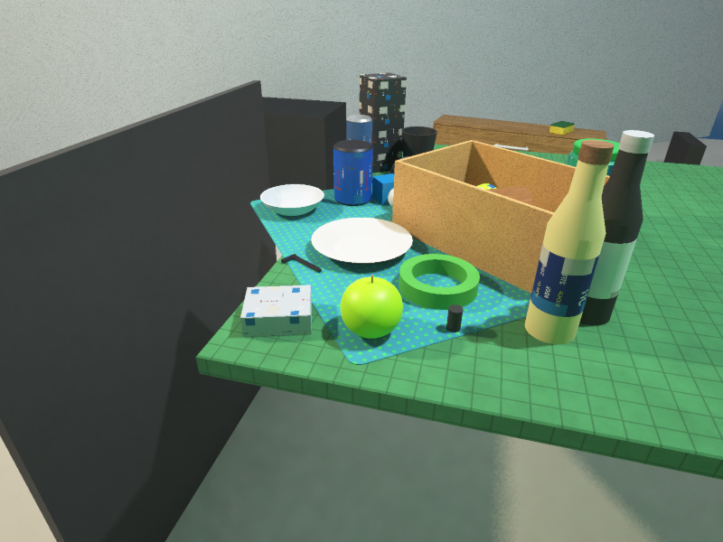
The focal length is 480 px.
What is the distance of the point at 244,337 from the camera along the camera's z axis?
578 mm

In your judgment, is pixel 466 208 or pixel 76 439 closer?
pixel 466 208

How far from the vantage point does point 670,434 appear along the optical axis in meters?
0.458

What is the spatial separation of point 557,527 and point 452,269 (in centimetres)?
93.8

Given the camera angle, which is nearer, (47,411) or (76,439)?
(47,411)

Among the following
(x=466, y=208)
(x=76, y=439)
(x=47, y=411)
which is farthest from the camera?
(x=76, y=439)

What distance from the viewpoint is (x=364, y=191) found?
3.006ft

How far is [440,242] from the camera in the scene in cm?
76.7

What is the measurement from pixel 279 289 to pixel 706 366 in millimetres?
505

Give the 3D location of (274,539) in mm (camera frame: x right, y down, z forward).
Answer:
(-219, 674, 1208)

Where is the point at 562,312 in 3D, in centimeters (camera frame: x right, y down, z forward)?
(22.9, 4.7, 54.9)

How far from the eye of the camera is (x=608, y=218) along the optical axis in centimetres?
53.8

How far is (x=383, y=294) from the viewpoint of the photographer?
544 millimetres

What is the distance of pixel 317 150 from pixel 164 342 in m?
1.693

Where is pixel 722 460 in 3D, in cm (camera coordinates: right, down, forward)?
(32.7, 17.1, 43.6)

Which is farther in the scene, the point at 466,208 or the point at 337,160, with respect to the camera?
the point at 337,160

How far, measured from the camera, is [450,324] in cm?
58.5

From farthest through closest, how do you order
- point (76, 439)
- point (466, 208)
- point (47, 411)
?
point (76, 439) → point (47, 411) → point (466, 208)

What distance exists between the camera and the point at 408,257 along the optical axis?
2.464 feet

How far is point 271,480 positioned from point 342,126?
2.020 meters

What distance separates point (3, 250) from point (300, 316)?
1.492 ft

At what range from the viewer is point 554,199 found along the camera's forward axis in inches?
31.65

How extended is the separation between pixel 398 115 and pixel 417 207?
0.366 meters
